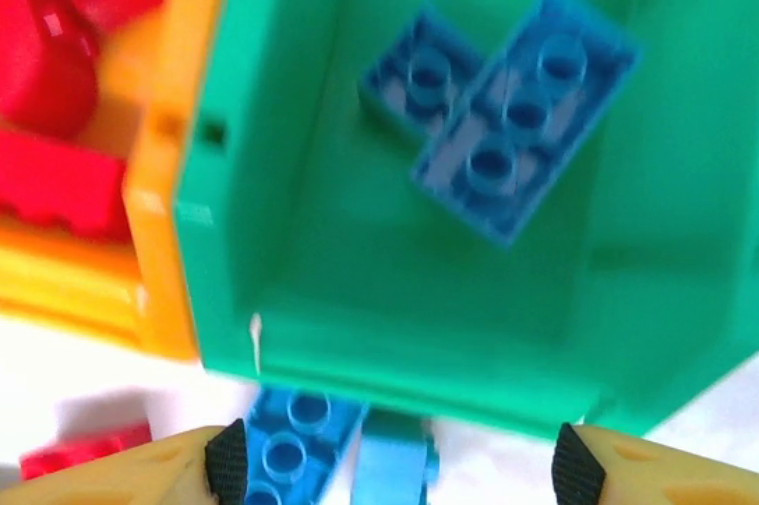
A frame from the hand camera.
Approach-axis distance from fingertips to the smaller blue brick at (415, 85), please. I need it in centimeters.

Estimated 10.3 centimeters.

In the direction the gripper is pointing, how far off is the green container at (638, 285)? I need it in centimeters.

About 6.4 centimeters along the axis.

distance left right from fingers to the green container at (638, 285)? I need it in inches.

2.7 inches to the right, roughly.

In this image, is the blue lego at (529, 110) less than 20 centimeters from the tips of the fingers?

Yes

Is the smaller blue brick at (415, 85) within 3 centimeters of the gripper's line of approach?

No

